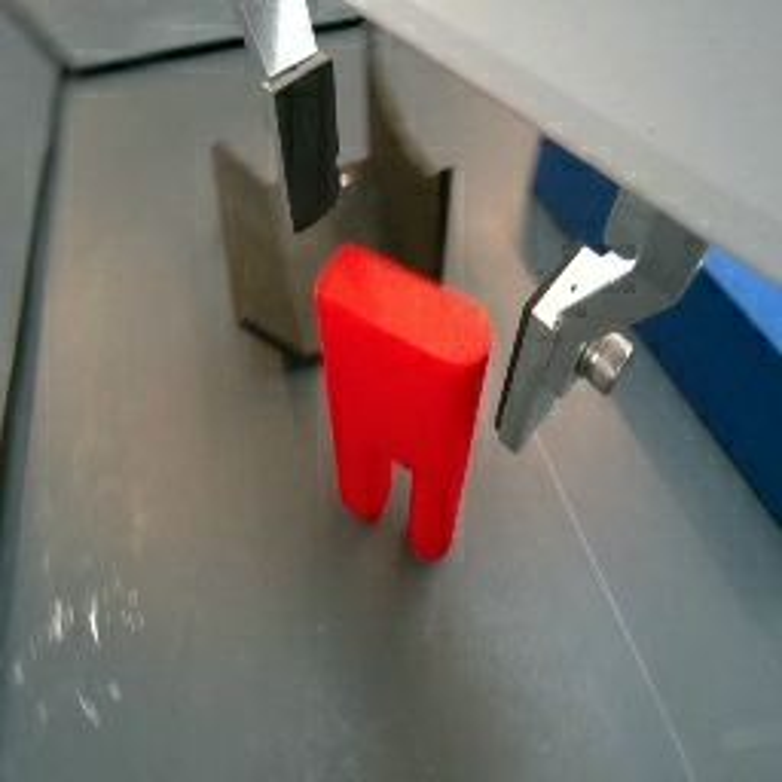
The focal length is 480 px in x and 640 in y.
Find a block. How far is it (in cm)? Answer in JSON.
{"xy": [404, 355], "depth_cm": 13.5}
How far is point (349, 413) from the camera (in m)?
0.167
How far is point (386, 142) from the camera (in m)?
0.280
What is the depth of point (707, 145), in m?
0.060
